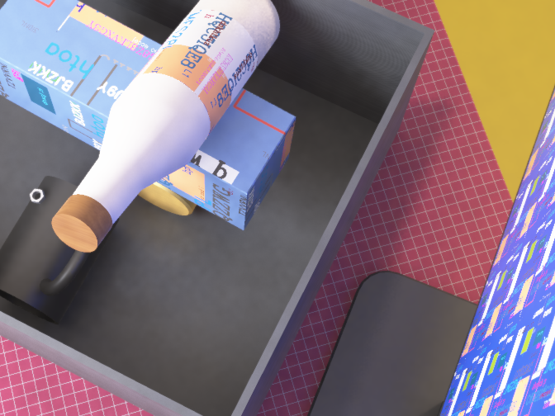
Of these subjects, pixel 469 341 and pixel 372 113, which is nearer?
pixel 469 341

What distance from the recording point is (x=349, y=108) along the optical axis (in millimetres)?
800

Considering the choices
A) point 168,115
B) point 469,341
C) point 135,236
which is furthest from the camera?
point 135,236

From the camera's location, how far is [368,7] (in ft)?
2.12

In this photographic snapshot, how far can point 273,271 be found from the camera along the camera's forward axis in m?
0.76

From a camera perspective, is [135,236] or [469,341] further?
[135,236]

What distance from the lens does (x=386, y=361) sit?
73.2 centimetres

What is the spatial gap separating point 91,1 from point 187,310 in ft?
0.95

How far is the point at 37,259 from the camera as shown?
2.269 feet

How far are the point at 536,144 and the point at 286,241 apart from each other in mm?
209

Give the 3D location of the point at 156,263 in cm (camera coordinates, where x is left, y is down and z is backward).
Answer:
(9.6, 4.4, -76.0)

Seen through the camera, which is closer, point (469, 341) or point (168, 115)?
point (168, 115)

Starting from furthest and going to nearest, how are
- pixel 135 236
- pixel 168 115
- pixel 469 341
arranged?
pixel 135 236 → pixel 469 341 → pixel 168 115

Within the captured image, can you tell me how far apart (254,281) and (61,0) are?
25.9 cm

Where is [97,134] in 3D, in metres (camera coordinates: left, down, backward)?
(0.130, -0.053, -0.685)

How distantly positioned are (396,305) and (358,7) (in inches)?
9.28

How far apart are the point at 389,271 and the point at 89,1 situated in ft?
1.15

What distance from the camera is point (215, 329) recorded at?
2.442ft

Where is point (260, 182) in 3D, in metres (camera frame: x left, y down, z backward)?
(0.012, -0.017, -0.658)

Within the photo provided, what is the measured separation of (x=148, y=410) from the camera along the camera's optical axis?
2.299 feet

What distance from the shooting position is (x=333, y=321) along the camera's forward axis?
75.1 cm

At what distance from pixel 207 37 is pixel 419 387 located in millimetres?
309

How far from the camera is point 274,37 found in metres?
0.68
